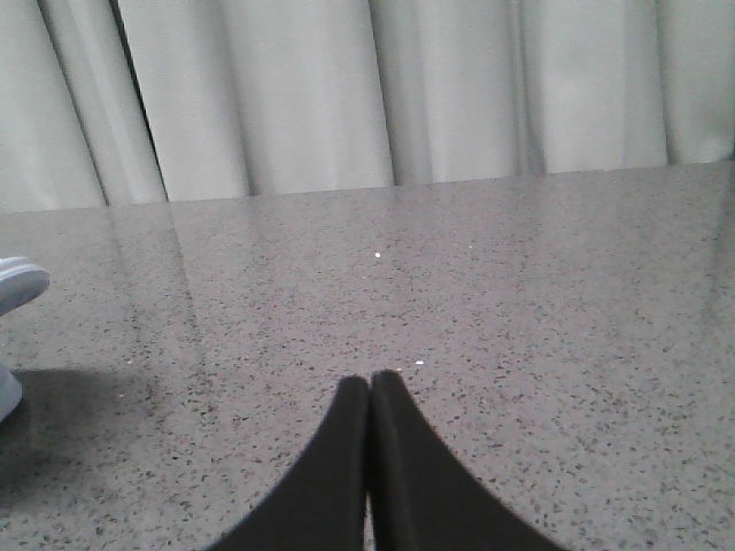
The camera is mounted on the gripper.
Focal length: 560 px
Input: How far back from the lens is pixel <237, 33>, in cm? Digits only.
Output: 60.7
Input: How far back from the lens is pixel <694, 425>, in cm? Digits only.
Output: 23.5
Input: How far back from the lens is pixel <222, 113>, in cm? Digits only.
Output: 61.7
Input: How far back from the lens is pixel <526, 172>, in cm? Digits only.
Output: 62.9
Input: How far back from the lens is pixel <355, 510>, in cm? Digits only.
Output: 6.9
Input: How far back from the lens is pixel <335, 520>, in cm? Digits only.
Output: 6.7
